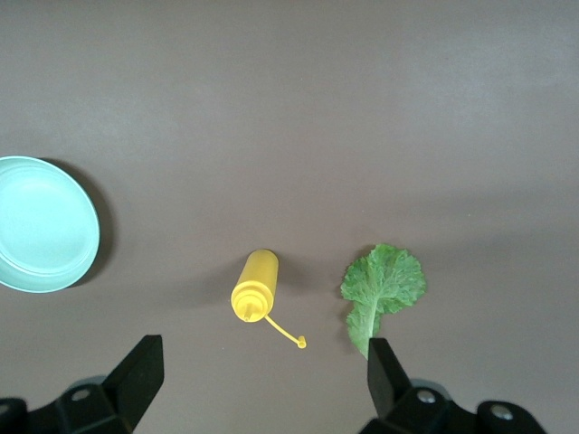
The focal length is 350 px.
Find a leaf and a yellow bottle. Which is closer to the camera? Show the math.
Leaf: pixel (384, 282), depth ≈ 50.9 cm
Yellow bottle: pixel (254, 291), depth ≈ 37.9 cm
Depths: 37.9 < 50.9
Closer: yellow bottle
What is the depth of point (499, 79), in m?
0.47
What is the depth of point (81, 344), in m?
0.55
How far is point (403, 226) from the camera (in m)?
0.51
